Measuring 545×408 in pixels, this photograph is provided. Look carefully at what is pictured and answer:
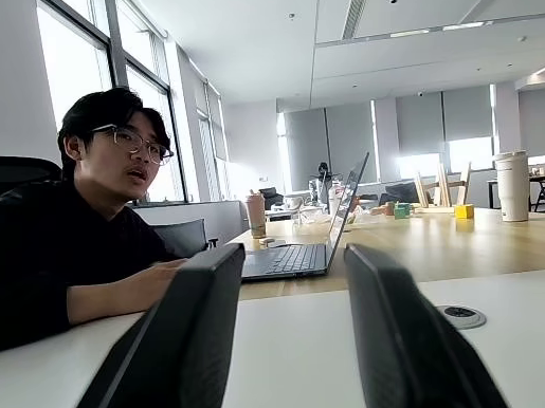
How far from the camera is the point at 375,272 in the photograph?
7.2 centimetres

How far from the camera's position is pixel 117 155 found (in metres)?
0.698

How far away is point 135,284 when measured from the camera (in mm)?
477

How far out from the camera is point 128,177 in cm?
71.0

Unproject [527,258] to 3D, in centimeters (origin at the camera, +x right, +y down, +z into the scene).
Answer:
(40.1, 8.6, 48.8)

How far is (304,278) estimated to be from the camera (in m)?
0.545

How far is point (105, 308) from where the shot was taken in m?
0.454

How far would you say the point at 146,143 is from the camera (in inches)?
28.76

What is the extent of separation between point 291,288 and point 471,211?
80.2cm

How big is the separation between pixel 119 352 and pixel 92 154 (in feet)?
2.430

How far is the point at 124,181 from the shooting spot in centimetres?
70.7

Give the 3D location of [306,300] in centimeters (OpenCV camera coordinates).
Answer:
(4.3, 12.3, 40.0)

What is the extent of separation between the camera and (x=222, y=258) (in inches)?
3.15

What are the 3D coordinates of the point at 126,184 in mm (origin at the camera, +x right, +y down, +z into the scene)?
(-316, -42, 710)
